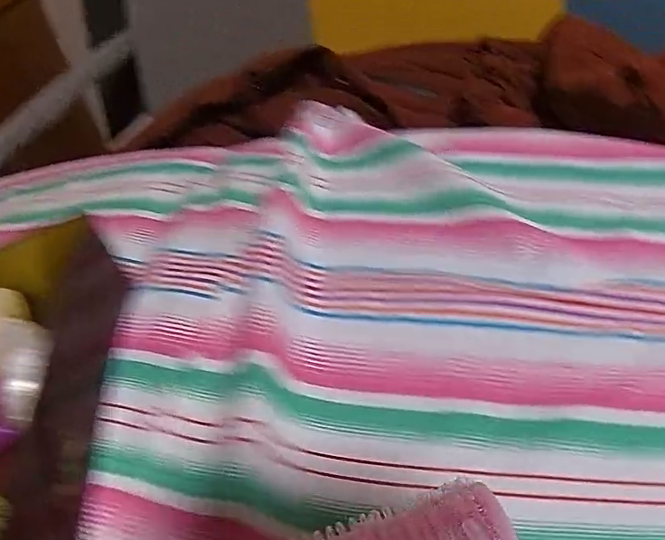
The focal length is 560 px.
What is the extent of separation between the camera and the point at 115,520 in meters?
0.20

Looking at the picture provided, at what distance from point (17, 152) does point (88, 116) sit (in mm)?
769

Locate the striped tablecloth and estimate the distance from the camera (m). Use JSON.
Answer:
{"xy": [567, 347], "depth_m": 0.223}

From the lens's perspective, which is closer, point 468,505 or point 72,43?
point 468,505

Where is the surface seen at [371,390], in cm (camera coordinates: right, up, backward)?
(1.6, -5.0, -22.6)

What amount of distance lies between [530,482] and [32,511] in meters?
0.18

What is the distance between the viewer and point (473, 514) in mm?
102

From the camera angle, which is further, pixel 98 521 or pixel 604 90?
pixel 604 90

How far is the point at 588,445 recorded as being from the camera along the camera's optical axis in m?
0.19

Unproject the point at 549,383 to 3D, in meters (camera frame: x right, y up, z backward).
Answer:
(0.089, -0.044, -0.211)

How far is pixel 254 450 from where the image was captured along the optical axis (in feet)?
0.65

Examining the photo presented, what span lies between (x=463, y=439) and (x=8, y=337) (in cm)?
22.1

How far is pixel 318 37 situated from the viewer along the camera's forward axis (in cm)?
86.5

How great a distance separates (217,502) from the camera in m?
0.19

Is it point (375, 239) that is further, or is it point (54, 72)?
point (54, 72)

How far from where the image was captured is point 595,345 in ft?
0.72

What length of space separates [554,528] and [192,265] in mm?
230

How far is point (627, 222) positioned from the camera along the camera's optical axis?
270 mm
